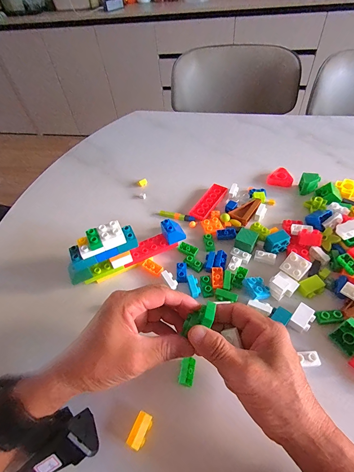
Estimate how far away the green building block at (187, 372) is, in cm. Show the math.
Endpoints: (190, 357), (185, 386)
Real size ≈ 3.7 cm
Size in pixels = √((190 - 185)² + (386 - 357)²) = 29 px
Focal length ≈ 260 px
Distance from the camera = focal length · real size / size in pixels = 260 · 3.7 / 29 = 33.2 cm
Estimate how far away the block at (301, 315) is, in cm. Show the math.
Endpoints: (310, 307), (295, 330)
Real size ≈ 3.6 cm
Size in pixels = √((310 - 295)² + (330 - 307)²) = 27 px
Distance from the camera = focal length · real size / size in pixels = 260 · 3.6 / 27 = 34.7 cm
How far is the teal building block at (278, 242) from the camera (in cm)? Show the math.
Endpoints: (264, 242), (289, 242)
Real size ≈ 4.0 cm
Size in pixels = 289 - 264 = 25 px
Distance from the camera = focal length · real size / size in pixels = 260 · 4.0 / 25 = 41.6 cm
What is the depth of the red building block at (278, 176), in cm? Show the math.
Endpoints: (266, 179), (293, 179)
Real size ≈ 5.6 cm
Size in pixels = 293 - 266 = 27 px
Distance from the camera = focal length · real size / size in pixels = 260 · 5.6 / 27 = 53.9 cm
